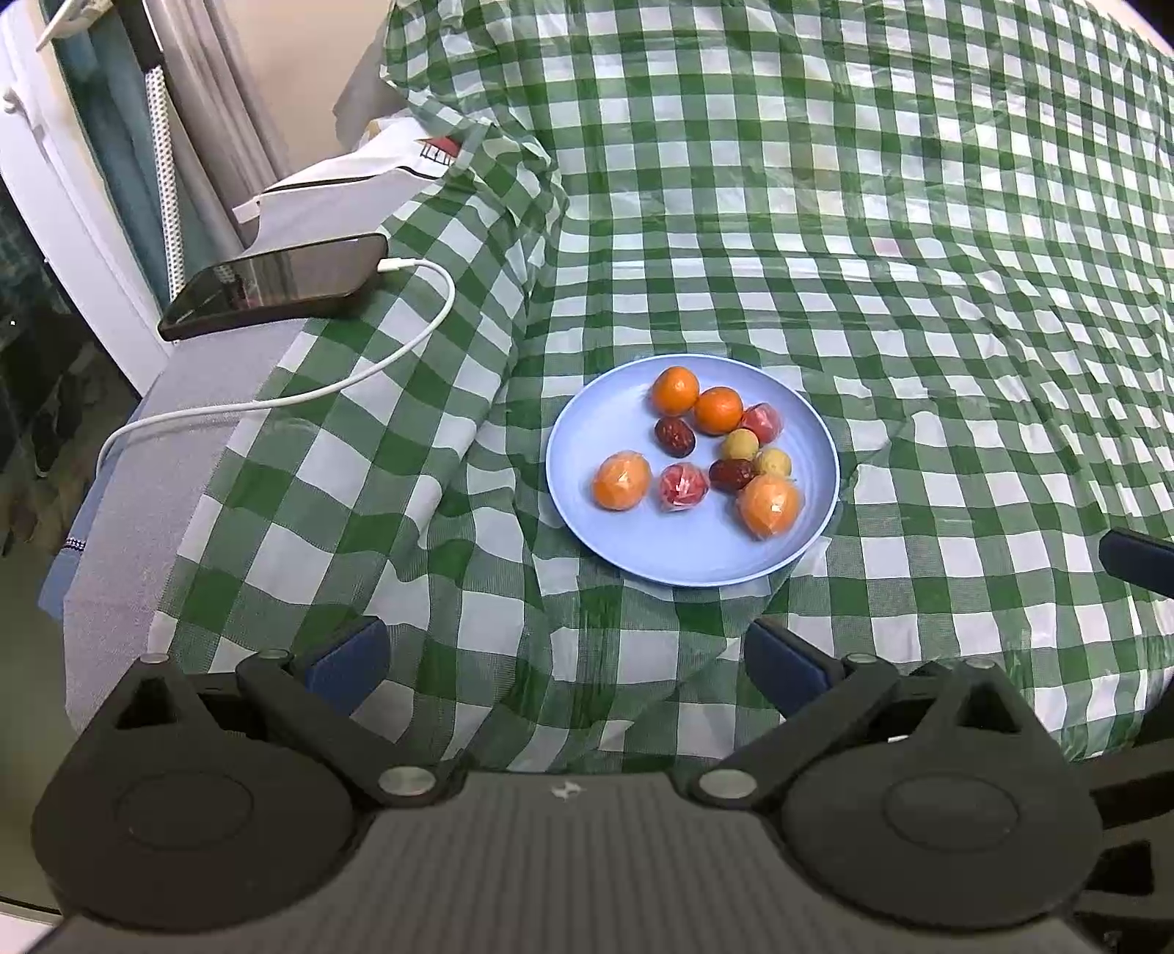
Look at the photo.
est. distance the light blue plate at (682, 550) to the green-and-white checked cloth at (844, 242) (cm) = 44
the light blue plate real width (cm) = 20
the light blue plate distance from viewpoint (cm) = 34
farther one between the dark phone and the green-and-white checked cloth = green-and-white checked cloth
